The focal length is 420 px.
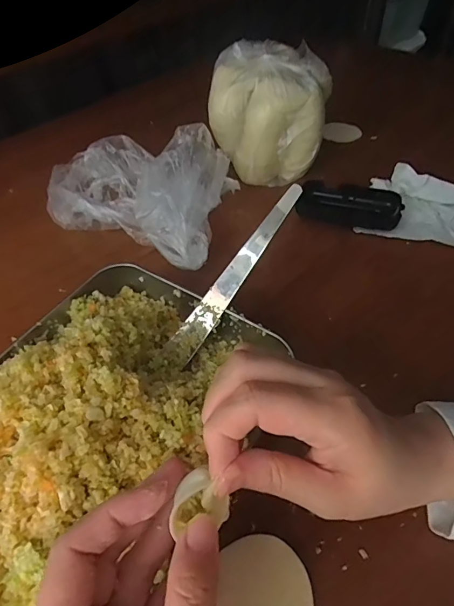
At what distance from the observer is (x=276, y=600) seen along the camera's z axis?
248mm

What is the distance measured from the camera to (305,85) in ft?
1.539

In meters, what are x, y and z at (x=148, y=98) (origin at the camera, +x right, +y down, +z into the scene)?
(-0.153, -0.399, 0.823)

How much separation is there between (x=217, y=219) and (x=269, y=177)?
0.081 metres

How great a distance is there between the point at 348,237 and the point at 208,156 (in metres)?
0.170

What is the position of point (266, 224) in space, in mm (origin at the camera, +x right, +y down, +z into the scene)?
(30, -60, 323)

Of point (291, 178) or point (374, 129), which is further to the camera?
point (374, 129)

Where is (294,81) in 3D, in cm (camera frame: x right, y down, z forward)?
(7.3, -24.1, 46.0)

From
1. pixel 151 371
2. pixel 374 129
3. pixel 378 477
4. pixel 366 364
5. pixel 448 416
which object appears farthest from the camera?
pixel 374 129

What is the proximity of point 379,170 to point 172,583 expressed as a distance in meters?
0.564

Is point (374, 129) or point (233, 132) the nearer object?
point (233, 132)

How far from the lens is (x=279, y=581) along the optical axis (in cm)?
25.3

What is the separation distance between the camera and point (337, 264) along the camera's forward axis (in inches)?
16.59

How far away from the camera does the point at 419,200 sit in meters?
0.487

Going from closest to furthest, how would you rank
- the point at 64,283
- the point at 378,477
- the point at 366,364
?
the point at 378,477
the point at 366,364
the point at 64,283

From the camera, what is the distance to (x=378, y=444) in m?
0.196

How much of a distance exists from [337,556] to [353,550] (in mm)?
11

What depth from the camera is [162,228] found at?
40.0 cm

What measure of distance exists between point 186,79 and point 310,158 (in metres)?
0.479

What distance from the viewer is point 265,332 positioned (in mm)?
324

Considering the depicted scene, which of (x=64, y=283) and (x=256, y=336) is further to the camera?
(x=64, y=283)

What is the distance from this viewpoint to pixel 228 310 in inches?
13.27

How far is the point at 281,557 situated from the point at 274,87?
433 mm
